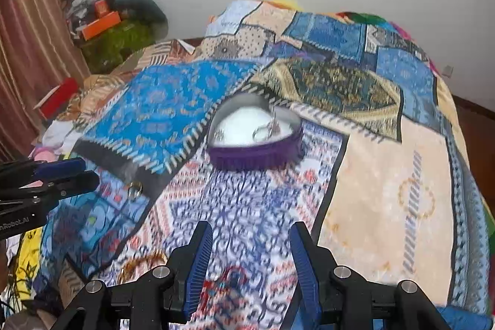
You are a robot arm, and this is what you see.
- Please estimate how far the heart-shaped purple box near column 269, row 155 lies from the patchwork bedspread near column 383, row 188. (Unit: mm) Roughly is fine.
- Approximately 132 millimeters.
- I want to know how far the heart-shaped purple box near column 269, row 155 is from the camera. (Unit: mm) Roughly is fine.
- That's 220 millimeters.
- Quick check: width of the heart-shaped purple box near column 269, row 155 in mm? Roughly is fine.
- 96 millimeters or so.
